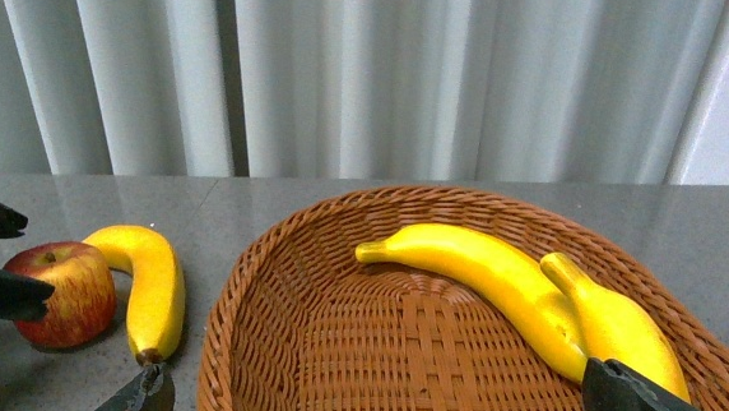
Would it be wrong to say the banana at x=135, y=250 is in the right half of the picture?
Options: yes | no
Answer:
yes
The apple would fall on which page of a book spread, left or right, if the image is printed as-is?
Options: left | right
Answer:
left
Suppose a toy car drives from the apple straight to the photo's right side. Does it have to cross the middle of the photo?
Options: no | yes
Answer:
yes
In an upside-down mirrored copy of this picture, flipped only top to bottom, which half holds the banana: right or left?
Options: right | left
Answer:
left
